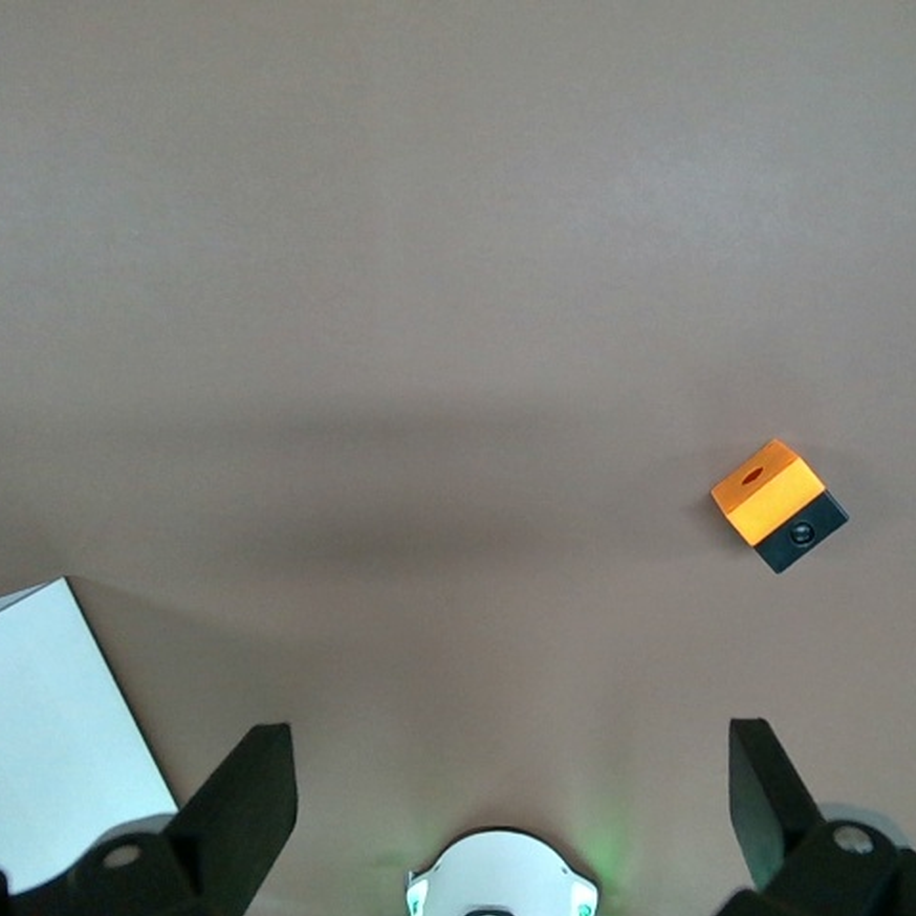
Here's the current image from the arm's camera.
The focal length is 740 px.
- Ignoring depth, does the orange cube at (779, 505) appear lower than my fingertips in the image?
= no
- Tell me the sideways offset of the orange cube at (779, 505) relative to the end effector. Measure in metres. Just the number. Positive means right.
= 0.180
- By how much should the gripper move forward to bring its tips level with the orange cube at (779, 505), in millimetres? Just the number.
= 396
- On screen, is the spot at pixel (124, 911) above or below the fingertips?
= below
